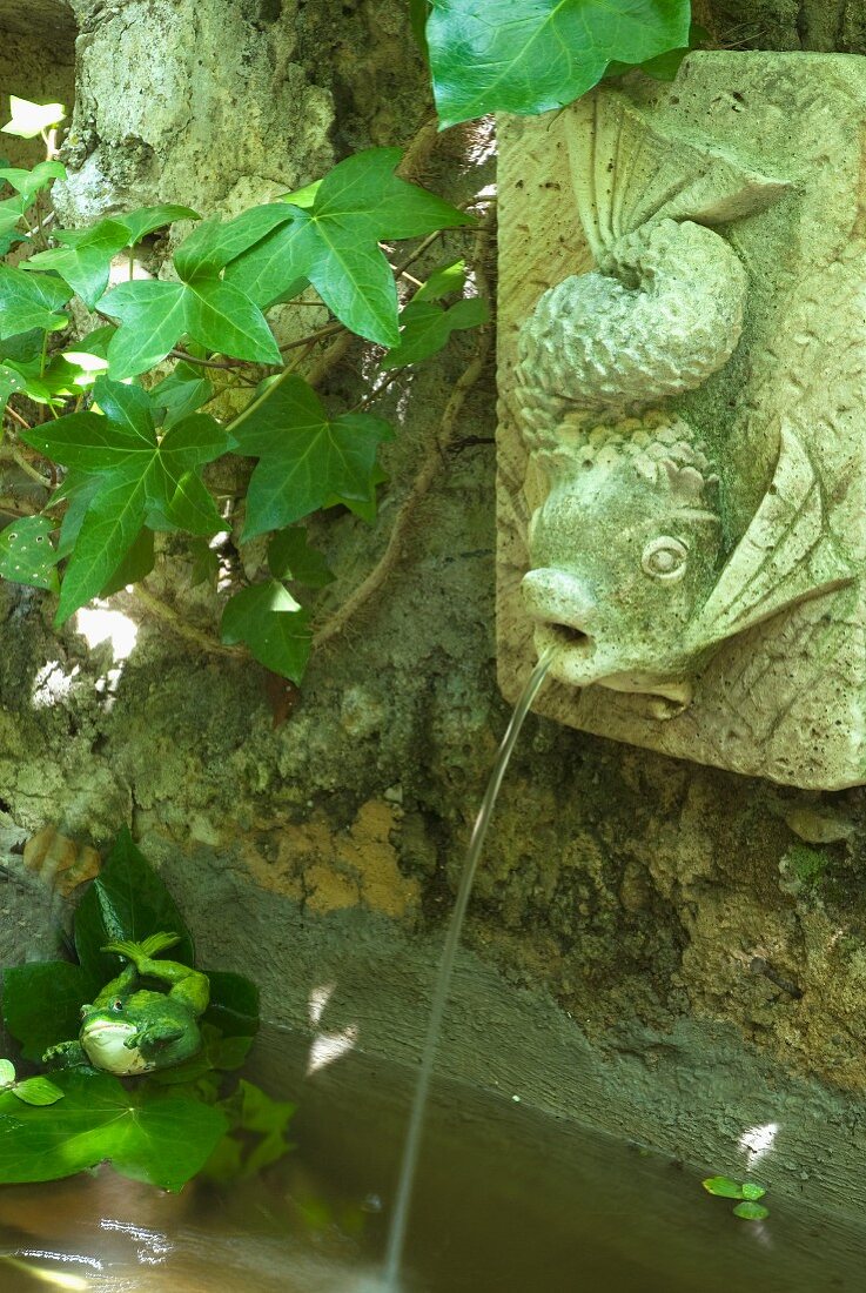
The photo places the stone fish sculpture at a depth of 35.6 inches.
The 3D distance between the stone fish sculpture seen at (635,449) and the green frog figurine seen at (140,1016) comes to 16.4 inches.
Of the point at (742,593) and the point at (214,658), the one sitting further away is the point at (214,658).
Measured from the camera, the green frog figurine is 43.4 inches away.
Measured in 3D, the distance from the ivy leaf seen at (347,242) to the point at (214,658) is 13.2 inches.
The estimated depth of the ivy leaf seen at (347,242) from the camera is 38.6 inches.
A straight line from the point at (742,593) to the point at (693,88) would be 8.6 inches long.
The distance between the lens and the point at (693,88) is 35.7 inches.
